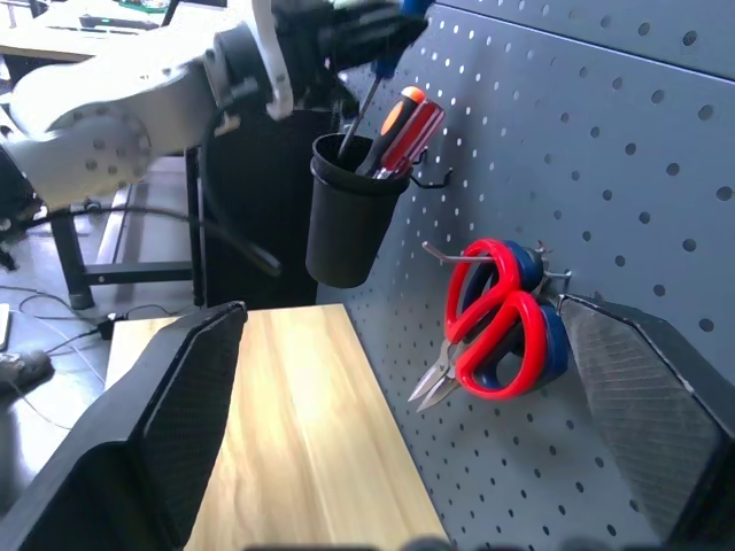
Judge whether the orange-handled screwdriver near (x=387, y=126) lies more than 10 cm away from the camera. yes
The spot at pixel (x=227, y=37) or the blue-handled scissors near (x=552, y=346), farther from camera? The spot at pixel (x=227, y=37) is more distant.
From where this photo was taken, how far away is the red-handled screwdriver near (x=410, y=137)? About 33.2 cm.
Looking at this photo, is the spot at pixel (x=126, y=70) or the spot at pixel (x=433, y=242) farther from where the picture was taken? The spot at pixel (x=433, y=242) lies farther out.
Is the spot at pixel (x=180, y=495) nearer to the camera than the red-handled scissors near (x=493, y=327), or the other way round? Looks like the spot at pixel (x=180, y=495).
Say whether the spot at pixel (x=261, y=48) sits closer to the lens than the spot at pixel (x=347, y=361) does. yes
